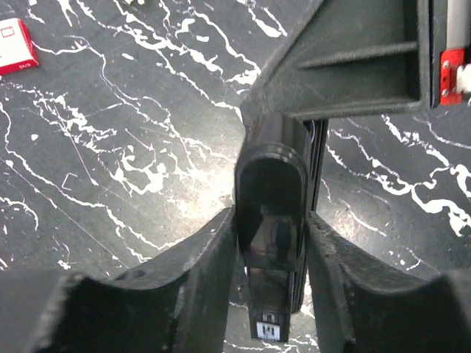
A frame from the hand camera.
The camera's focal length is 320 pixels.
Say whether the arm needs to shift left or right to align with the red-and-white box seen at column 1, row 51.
To center on the red-and-white box seen at column 1, row 51, the arm must translate left.
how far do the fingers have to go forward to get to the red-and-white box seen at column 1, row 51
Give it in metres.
The red-and-white box seen at column 1, row 51 lies ahead of the gripper tips, along the gripper axis, by 0.161 m.
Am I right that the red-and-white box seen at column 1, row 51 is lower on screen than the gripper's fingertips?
No.
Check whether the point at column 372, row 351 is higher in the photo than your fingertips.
No.
